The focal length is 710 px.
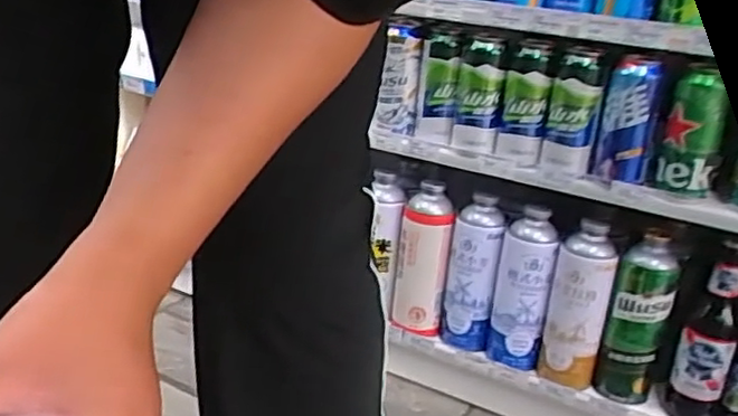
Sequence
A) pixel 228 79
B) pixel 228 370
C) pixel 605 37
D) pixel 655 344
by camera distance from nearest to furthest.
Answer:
pixel 228 79
pixel 228 370
pixel 605 37
pixel 655 344

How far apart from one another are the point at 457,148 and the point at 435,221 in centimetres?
12.2

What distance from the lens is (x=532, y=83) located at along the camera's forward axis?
96.6 centimetres

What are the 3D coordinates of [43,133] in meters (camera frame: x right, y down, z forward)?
(-0.246, -0.056, 0.536)

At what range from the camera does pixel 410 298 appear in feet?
3.60

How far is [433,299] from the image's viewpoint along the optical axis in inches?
43.19

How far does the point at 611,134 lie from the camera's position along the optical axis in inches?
36.53

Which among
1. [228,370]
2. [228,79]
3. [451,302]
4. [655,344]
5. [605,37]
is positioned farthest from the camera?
[451,302]

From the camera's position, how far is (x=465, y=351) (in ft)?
3.61

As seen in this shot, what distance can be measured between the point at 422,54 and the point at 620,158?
319 mm

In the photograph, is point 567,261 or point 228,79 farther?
point 567,261

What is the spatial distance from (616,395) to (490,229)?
0.979 ft

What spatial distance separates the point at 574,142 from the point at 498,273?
22.4 cm

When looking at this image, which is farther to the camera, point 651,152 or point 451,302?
point 451,302

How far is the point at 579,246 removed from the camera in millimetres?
1002

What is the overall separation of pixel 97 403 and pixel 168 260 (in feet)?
0.27

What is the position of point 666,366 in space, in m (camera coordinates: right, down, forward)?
(0.420, 0.223, 1.003)

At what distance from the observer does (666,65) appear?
87.3cm

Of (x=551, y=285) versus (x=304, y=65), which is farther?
(x=551, y=285)

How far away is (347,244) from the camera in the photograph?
20.34 inches

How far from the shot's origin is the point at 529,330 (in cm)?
104.3

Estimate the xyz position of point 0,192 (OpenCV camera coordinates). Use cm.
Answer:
(-27.1, -1.1, 52.4)
